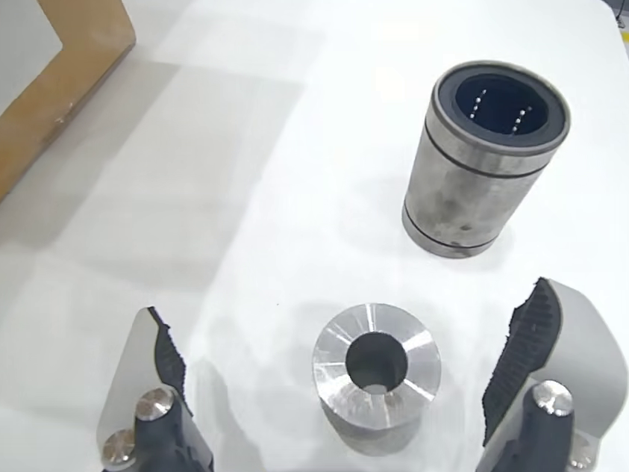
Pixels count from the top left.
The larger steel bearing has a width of 4.8 centimeters.
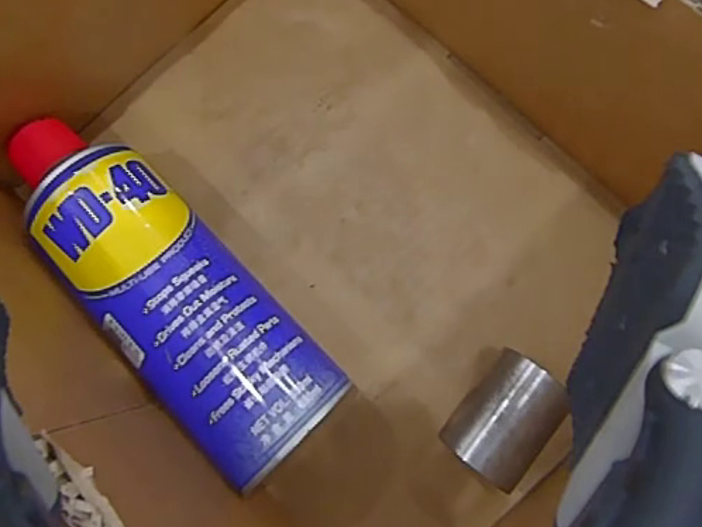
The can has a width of 6.1 centimeters.
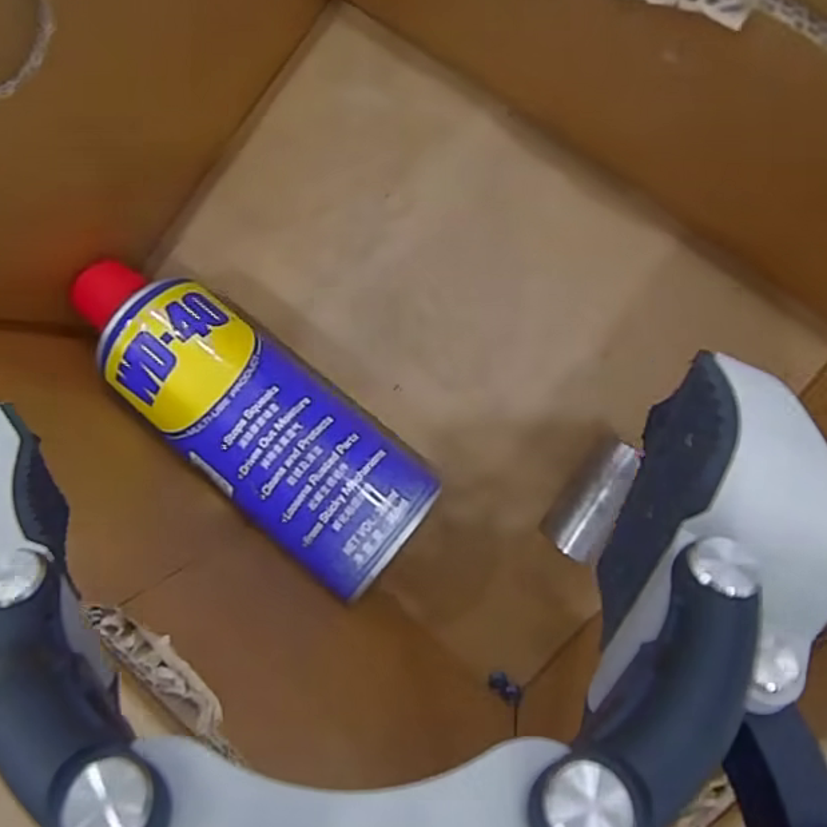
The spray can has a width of 6.2 centimeters.
